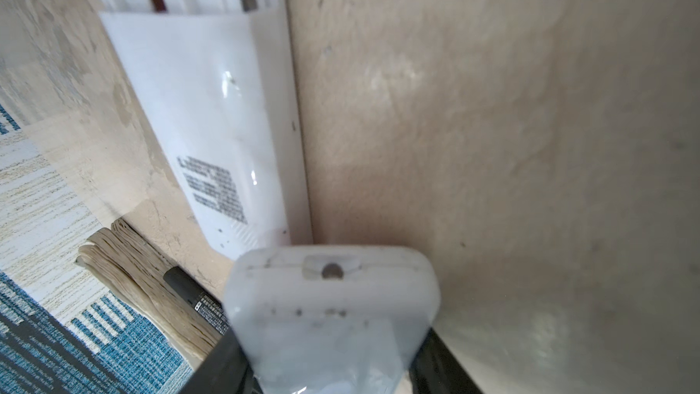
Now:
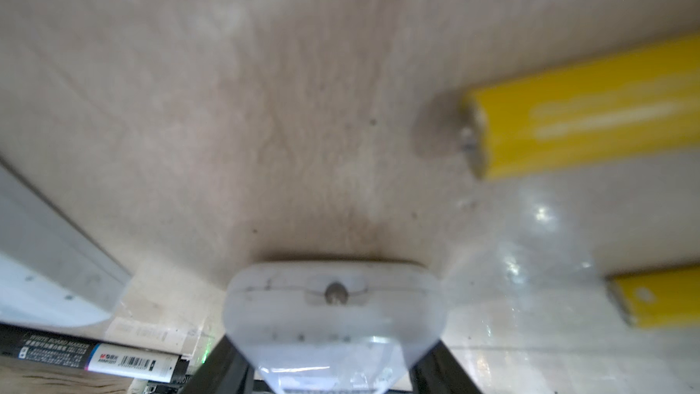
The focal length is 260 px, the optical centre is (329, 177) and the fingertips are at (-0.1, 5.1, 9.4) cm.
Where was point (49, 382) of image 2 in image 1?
[203, 338]
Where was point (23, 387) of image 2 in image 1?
[190, 333]
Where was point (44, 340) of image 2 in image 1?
[210, 302]
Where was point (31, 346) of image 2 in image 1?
[203, 303]
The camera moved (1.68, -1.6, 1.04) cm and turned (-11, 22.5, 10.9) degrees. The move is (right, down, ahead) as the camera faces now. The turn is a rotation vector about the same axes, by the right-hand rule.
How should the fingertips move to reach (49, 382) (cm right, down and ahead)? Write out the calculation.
In image 1: (203, 338)
Lens distortion: small, but non-square pixels can throw off triangulation
Depth ≈ 17.6 cm
Right of the camera ≈ -19.0 cm
Down from the camera ≈ 13.1 cm
Offset = (right, down, depth) − fingertips = (-19.0, 13.1, 17.6) − (-0.1, 5.1, 9.4) = (-18.9, 8.0, 8.2) cm
Between the fingers? no
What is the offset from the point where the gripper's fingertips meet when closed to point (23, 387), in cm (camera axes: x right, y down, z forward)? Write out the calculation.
In image 1: (190, 333)
Lens distortion: small, but non-square pixels can throw off triangulation
Depth ≈ 17.1 cm
Right of the camera ≈ -20.1 cm
Down from the camera ≈ 13.0 cm
Offset = (right, down, depth) − fingertips = (-20.1, 13.0, 17.1) − (-0.1, 5.1, 9.4) = (-20.0, 7.9, 7.7) cm
Between the fingers? no
